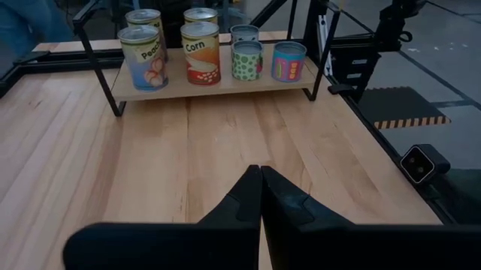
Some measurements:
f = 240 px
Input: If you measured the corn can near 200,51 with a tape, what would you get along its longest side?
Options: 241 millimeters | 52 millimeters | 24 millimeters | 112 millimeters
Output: 112 millimeters
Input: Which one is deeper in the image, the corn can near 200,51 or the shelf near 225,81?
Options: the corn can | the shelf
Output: the shelf
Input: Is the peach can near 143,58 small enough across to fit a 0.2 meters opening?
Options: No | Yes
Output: Yes
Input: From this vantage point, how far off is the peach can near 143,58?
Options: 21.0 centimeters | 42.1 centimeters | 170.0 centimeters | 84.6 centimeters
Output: 42.1 centimeters
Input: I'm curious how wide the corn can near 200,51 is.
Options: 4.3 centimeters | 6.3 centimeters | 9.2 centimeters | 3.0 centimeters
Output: 6.3 centimeters
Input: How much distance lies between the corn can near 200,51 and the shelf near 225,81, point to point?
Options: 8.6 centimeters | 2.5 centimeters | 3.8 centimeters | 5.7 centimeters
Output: 8.6 centimeters
